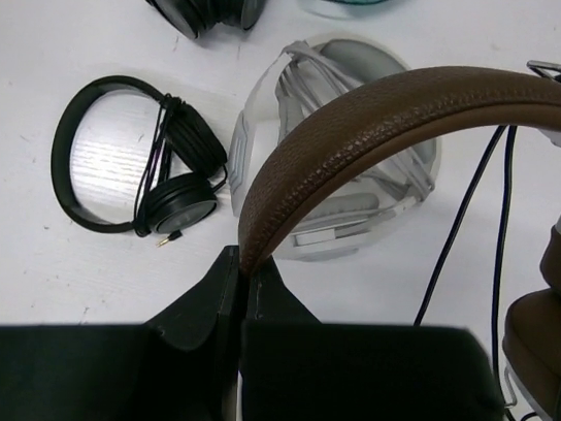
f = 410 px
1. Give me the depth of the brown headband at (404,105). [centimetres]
The brown headband at (404,105) lies at roughly 9.9 cm from the camera.
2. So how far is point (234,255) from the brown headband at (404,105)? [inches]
Point (234,255) and the brown headband at (404,105) sit about 2.7 in from each other.
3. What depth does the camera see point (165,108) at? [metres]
From the lens, point (165,108) is about 0.358 m away.
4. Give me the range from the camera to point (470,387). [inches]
The z-distance from the camera to point (470,387) is 1.2 in.
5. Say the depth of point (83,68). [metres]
The camera sees point (83,68) at a depth of 0.400 m.
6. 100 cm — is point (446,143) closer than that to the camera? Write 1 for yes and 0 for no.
1
